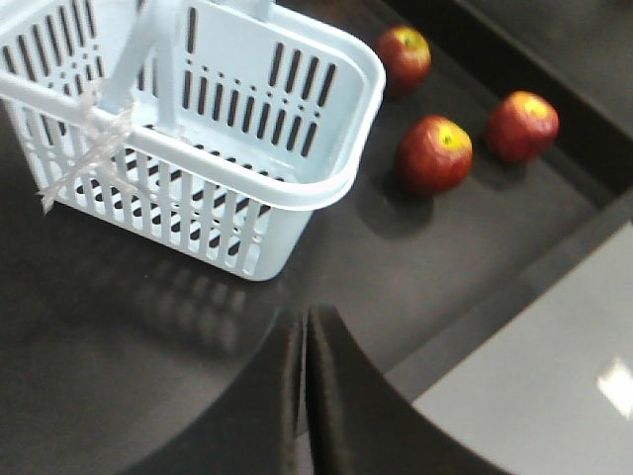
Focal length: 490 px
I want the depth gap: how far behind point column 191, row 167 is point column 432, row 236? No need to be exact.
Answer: 9 in more distance.
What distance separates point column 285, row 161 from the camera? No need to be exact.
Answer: Approximately 20 in.
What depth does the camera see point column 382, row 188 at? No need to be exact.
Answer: About 21 in from the camera.
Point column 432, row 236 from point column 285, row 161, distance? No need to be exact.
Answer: 7 in or so.
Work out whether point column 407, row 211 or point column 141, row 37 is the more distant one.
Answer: Point column 407, row 211 is further away.
